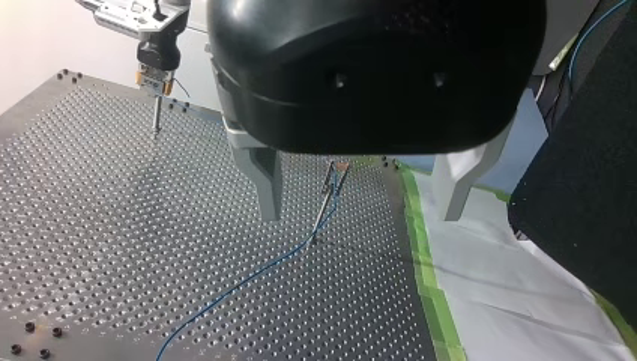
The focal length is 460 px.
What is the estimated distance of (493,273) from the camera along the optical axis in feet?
3.020

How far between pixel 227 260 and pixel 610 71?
843mm

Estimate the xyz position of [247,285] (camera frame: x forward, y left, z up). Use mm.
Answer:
(684, 115, -135)

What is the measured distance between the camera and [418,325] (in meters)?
0.722

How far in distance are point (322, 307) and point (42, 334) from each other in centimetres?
36.1

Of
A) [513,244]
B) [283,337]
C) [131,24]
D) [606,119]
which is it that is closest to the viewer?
[283,337]

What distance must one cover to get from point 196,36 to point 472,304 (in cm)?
115.4

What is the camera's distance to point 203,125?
3.359 feet

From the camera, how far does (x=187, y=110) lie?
105.6 cm

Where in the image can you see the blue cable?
(239, 283)

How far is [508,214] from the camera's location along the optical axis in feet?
3.784

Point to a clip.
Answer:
(331, 193)

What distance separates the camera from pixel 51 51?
1.465 m

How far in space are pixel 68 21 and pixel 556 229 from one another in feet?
4.908

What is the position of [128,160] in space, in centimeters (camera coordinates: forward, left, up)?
(84.1, 35.8, 6.3)

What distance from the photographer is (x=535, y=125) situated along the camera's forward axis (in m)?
1.458

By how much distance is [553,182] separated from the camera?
1039 mm

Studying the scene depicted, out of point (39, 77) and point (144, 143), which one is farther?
point (39, 77)

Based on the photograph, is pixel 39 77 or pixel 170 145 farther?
pixel 39 77
